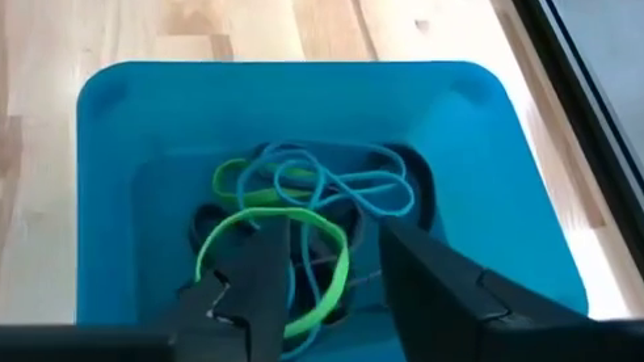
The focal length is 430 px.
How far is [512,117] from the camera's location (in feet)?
0.649

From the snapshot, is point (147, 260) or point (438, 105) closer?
point (147, 260)

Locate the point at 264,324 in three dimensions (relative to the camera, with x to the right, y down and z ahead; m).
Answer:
(-0.009, 0.023, 0.068)

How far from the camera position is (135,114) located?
0.176 m

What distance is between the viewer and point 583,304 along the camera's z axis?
0.173 m

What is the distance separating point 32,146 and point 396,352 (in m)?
0.196

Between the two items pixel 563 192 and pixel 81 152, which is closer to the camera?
pixel 81 152

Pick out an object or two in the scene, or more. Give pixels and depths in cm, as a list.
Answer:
- blue bin [122, 129]: 17.8 cm

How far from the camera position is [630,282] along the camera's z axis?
0.270m

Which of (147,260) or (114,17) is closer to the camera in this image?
(147,260)

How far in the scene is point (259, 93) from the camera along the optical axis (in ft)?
0.608

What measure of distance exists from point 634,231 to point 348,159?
19.0 centimetres

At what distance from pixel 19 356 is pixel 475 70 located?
0.671 feet

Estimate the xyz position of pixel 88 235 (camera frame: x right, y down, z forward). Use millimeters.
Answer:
(-75, 18, 135)

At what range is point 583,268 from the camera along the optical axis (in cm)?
26.4

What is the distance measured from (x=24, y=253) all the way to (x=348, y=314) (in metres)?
0.144

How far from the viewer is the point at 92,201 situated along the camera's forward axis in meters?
0.143

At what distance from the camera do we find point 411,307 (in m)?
0.088
